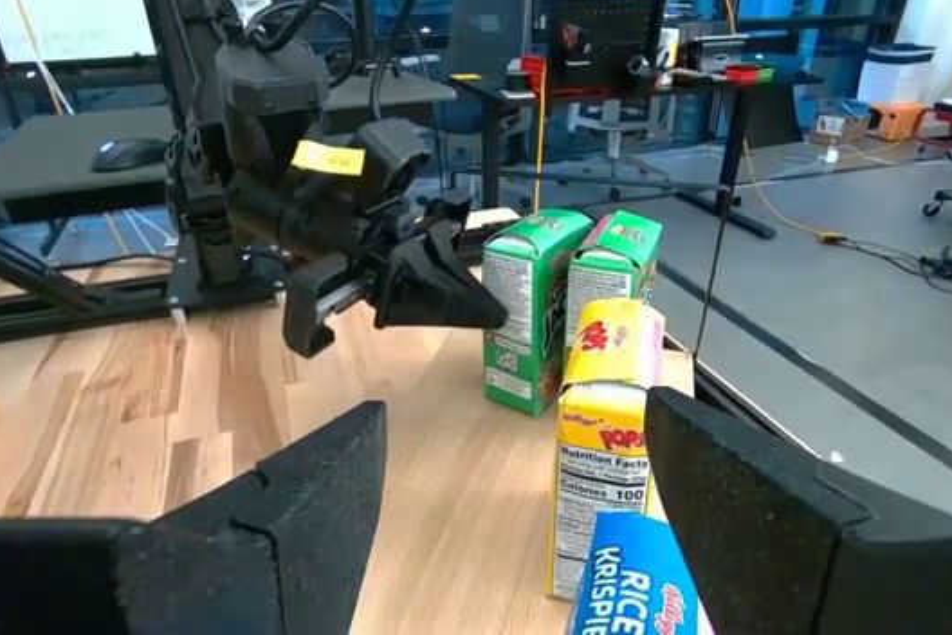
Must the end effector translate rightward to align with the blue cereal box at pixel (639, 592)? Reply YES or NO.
YES.
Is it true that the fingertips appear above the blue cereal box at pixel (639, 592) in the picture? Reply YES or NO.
YES.
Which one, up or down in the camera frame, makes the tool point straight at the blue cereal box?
Down.
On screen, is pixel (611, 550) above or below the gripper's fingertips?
Below.
